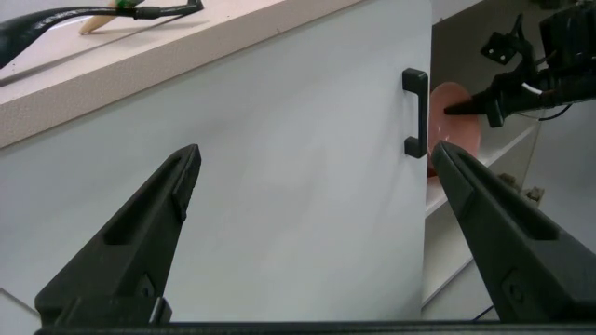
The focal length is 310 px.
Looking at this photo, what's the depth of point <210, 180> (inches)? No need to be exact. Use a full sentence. The camera is separated from point <210, 180> by 8 in.
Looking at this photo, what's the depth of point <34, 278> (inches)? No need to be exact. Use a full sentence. The camera is separated from point <34, 278> by 7 in.
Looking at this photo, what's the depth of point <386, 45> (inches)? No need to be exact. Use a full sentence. The camera is separated from point <386, 45> by 10 in.
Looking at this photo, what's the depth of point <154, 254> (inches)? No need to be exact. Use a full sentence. The camera is separated from point <154, 254> by 3 in.
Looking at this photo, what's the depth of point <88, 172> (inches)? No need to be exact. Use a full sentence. The camera is separated from point <88, 172> by 7 in.
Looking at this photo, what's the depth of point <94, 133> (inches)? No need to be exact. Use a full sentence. The camera is separated from point <94, 133> by 6 in.
